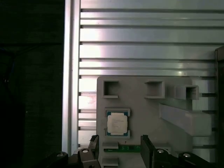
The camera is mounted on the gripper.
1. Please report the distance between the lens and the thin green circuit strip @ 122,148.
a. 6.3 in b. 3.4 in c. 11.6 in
c
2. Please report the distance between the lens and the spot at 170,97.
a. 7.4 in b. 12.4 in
b
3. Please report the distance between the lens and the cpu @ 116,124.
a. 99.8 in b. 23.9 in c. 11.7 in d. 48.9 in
c
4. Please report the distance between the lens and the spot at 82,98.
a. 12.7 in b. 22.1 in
a
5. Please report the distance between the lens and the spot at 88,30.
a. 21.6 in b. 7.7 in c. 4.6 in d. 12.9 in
d
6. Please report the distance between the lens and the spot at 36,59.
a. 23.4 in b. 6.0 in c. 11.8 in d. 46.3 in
d
